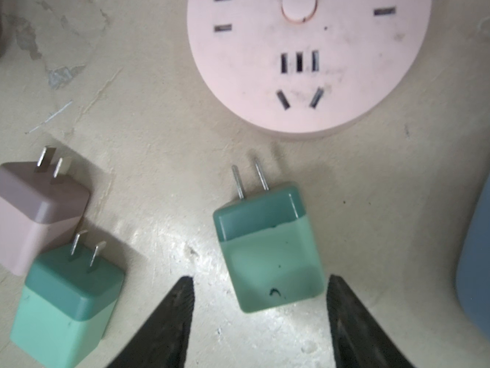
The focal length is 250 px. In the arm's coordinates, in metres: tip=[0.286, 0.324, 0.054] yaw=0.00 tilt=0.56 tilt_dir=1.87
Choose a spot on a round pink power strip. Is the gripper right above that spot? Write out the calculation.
Round pink power strip: at (305, 46)
Going straight down, the gripper lands at: (263, 282)
Offset right in the picture ≈ 0.019 m
Offset up in the picture ≈ 0.092 m
Picture right, in the arm's axes = (cos(yaw), sin(yaw)) = (cos(0.00), sin(0.00)) = (1.000, 0.000)
Picture up, in the arm's axes = (-sin(yaw), cos(yaw)) = (0.000, 1.000)
Move = offset right · picture right + offset up · picture up = 0.019 · (1.000, 0.000) + 0.092 · (0.000, 1.000) = (0.019, 0.092) m
Target = tip + move = (0.286, 0.324) + (0.019, 0.092) = (0.305, 0.416) m
Distance to move = √(0.019² + 0.092²) = 0.094 m
Lined up (within 0.02 m)? 0.094 ≥ 0.02, so no
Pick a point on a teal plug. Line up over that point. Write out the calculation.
Teal plug: at (72, 282)
Going straight down, the gripper lands at: (263, 282)
Offset right in the picture ≈ -0.097 m
Offset up in the picture ≈ -0.008 m
Picture right, in the arm's axes = (cos(yaw), sin(yaw)) = (cos(0.00), sin(0.00)) = (1.000, 0.000)
Picture up, in the arm's axes = (-sin(yaw), cos(yaw)) = (0.000, 1.000)
Move = offset right · picture right + offset up · picture up = -0.097 · (1.000, 0.000) + (-0.008) · (0.000, 1.000) = (-0.097, -0.008) m
Target = tip + move = (0.286, 0.324) + (-0.097, -0.008) = (0.189, 0.316) m
Distance to move = √((-0.097)² + (-0.008)²) = 0.097 m
Lined up before moving (within 0.02 m)? 0.097 ≥ 0.02, so no
